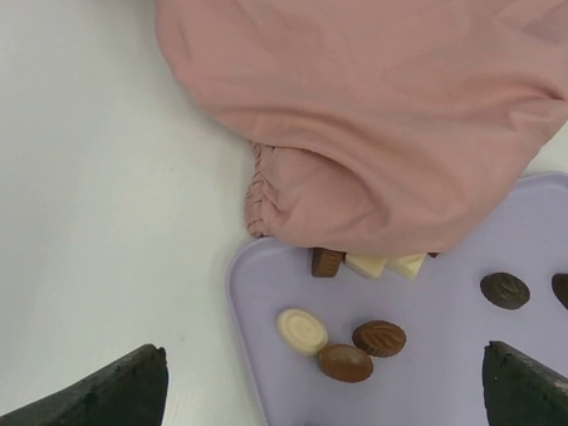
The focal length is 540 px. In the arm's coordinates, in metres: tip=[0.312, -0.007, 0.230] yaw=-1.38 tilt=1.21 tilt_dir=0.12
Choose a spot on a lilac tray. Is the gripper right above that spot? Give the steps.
Lilac tray: pixel (412, 410)
Going straight down, the gripper lands at: (266, 418)
Offset right in the image ≈ 0.100 m
Offset up in the image ≈ 0.006 m
Image right, in the arm's axes = (cos(yaw), sin(yaw)) = (cos(-1.38), sin(-1.38)) = (0.190, -0.982)
Image up, in the arm's axes = (-sin(yaw), cos(yaw)) = (0.982, 0.190)
Move = offset right × image right + offset up × image up = 0.100 × (0.190, -0.982) + 0.006 × (0.982, 0.190) = (0.025, -0.097) m
Goal = tip + move = (0.312, -0.007) + (0.025, -0.097) = (0.337, -0.104) m
Distance to move = √(0.025² + (-0.097)²) = 0.100 m
Lined up (within 0.02 m)? 0.100 ≥ 0.02, so no
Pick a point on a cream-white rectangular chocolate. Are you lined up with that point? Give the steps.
Cream-white rectangular chocolate: pixel (367, 264)
Going straight down, the gripper lands at: (266, 418)
Offset right in the image ≈ 0.067 m
Offset up in the image ≈ 0.104 m
Image right, in the arm's axes = (cos(yaw), sin(yaw)) = (cos(-1.38), sin(-1.38)) = (0.190, -0.982)
Image up, in the arm's axes = (-sin(yaw), cos(yaw)) = (0.982, 0.190)
Move = offset right × image right + offset up × image up = 0.067 × (0.190, -0.982) + 0.104 × (0.982, 0.190) = (0.115, -0.046) m
Goal = tip + move = (0.312, -0.007) + (0.115, -0.046) = (0.427, -0.053) m
Distance to move = √(0.115² + (-0.046)²) = 0.124 m
Lined up (within 0.02 m)? 0.124 ≥ 0.02, so no
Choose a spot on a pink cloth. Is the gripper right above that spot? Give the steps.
Pink cloth: pixel (397, 86)
Going straight down, the gripper lands at: (266, 418)
Offset right in the image ≈ 0.087 m
Offset up in the image ≈ 0.234 m
Image right, in the arm's axes = (cos(yaw), sin(yaw)) = (cos(-1.38), sin(-1.38)) = (0.190, -0.982)
Image up, in the arm's axes = (-sin(yaw), cos(yaw)) = (0.982, 0.190)
Move = offset right × image right + offset up × image up = 0.087 × (0.190, -0.982) + 0.234 × (0.982, 0.190) = (0.246, -0.041) m
Goal = tip + move = (0.312, -0.007) + (0.246, -0.041) = (0.558, -0.048) m
Distance to move = √(0.246² + (-0.041)²) = 0.249 m
Lined up (within 0.02 m)? 0.249 ≥ 0.02, so no
